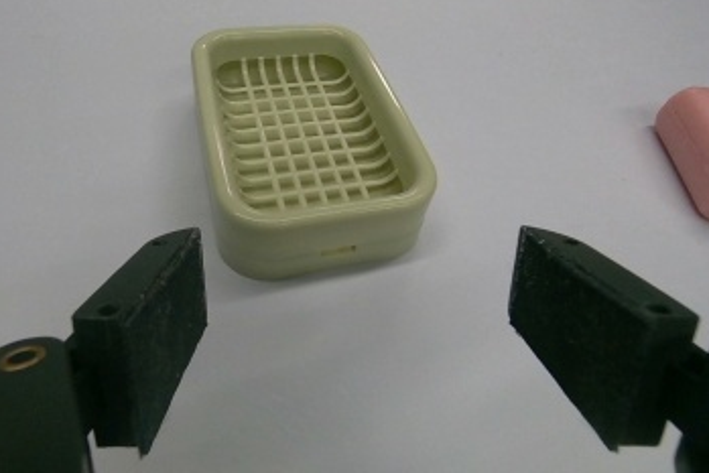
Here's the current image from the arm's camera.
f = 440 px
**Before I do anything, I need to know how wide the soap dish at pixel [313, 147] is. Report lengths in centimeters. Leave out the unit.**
8.5

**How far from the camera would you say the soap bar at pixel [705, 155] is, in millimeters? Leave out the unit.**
212

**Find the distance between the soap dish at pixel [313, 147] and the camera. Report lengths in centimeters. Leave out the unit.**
19.9

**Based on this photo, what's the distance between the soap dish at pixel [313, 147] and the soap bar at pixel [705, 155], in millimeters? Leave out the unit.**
190

